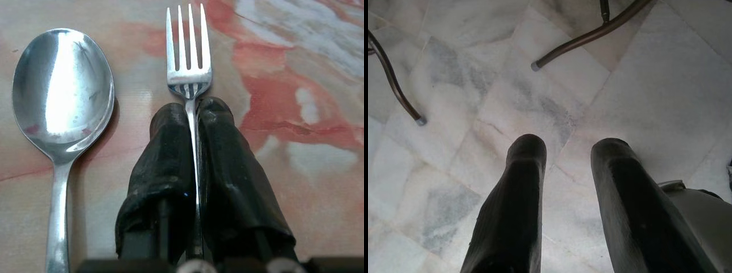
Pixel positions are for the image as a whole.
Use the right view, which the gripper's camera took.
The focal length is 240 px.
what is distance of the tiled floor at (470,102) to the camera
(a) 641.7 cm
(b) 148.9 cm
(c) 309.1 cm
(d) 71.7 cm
(d)
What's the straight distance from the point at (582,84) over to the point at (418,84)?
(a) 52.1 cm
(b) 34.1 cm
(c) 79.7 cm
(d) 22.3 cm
(a)
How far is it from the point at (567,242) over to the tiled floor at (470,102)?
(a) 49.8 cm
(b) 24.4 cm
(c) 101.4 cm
(a)
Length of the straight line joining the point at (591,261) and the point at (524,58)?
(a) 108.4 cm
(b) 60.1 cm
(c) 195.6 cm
(b)
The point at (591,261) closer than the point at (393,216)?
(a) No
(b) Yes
(b)
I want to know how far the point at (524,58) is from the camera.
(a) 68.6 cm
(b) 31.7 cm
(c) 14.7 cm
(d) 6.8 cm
(a)
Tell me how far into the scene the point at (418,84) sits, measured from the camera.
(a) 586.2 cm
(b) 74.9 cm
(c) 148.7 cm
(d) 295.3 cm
(b)
